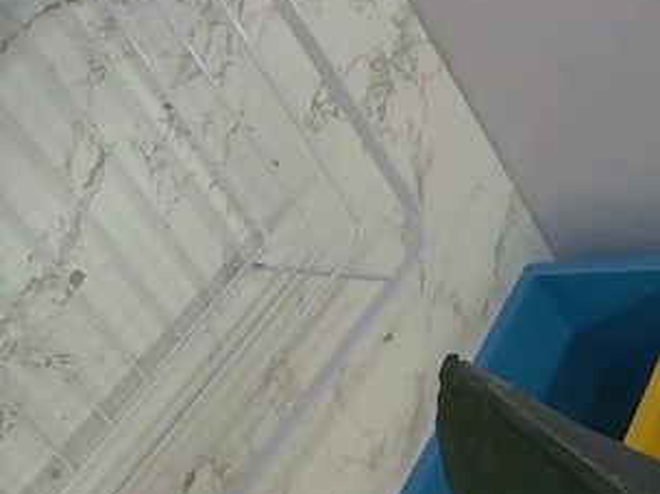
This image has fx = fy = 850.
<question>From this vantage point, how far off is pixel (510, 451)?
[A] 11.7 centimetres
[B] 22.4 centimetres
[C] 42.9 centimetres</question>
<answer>A</answer>
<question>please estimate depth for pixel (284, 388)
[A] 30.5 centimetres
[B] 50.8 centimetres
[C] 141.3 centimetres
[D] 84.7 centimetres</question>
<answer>B</answer>
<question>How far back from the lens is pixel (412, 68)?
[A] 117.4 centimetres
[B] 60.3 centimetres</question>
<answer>B</answer>
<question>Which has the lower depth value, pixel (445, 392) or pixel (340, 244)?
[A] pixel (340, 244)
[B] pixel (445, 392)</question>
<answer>B</answer>
